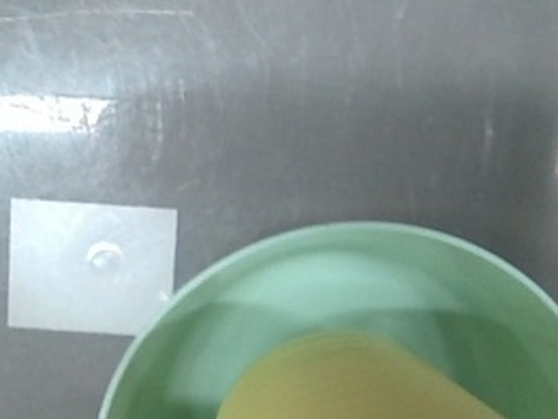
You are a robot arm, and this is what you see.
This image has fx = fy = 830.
- sensor-to-pixel (x=308, y=73) distance: 222 mm
- depth to pixel (x=60, y=135): 220 mm
- pixel (x=462, y=321) camera depth: 213 mm
